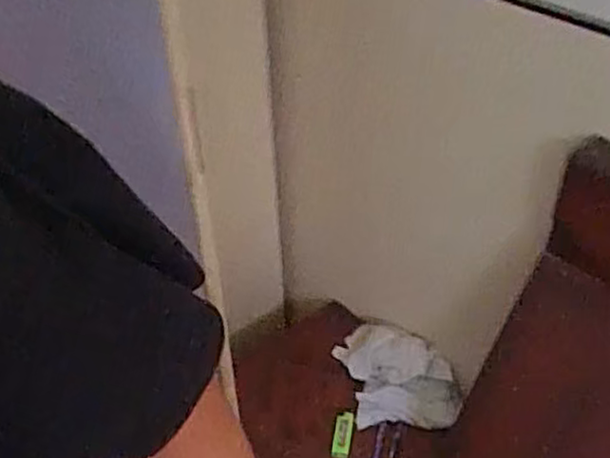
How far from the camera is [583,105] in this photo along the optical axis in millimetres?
703

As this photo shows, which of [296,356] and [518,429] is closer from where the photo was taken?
[518,429]

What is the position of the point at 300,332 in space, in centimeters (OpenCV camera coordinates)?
(-0.7, 17.0, 115.8)

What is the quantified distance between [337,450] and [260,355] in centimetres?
21.2

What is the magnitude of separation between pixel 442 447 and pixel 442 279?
23.5 centimetres

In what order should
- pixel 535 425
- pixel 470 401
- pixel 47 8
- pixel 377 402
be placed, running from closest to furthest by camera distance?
pixel 47 8 → pixel 535 425 → pixel 470 401 → pixel 377 402

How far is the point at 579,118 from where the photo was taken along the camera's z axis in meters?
0.715

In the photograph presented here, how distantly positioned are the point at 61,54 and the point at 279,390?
0.694m

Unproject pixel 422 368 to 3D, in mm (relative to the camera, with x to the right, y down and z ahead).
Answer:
(173, 206, 1036)

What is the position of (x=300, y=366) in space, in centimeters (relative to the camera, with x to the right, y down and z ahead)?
(-0.7, 21.7, 111.3)

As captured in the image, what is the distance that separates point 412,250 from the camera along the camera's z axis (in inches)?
40.43

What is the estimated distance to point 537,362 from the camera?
0.845m

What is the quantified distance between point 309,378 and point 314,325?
0.332 feet

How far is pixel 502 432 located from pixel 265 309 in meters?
0.515

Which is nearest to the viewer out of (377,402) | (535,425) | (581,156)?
(581,156)

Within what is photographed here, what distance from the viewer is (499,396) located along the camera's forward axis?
2.934ft

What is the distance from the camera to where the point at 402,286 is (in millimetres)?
1079

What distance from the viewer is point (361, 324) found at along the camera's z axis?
113.2 centimetres

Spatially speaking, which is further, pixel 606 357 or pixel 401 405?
pixel 401 405

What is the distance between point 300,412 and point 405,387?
162 mm

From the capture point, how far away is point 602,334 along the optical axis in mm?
774

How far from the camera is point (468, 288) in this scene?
1014 mm

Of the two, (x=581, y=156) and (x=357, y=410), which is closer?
(x=581, y=156)
